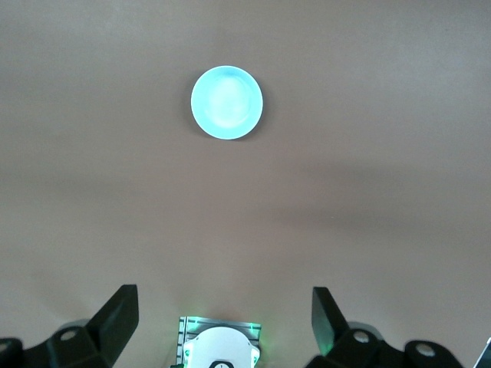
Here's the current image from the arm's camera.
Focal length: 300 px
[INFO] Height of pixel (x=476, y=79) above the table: 0.0 cm.
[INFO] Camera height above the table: 55.6 cm.
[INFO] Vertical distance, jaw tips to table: 42.1 cm.
